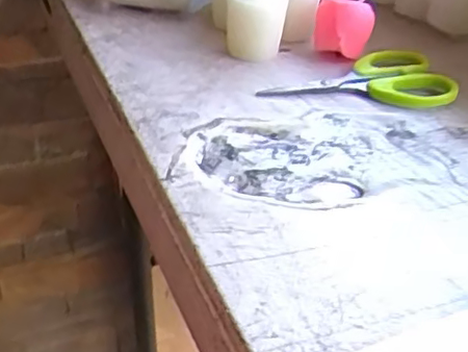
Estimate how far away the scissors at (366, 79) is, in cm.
38.1
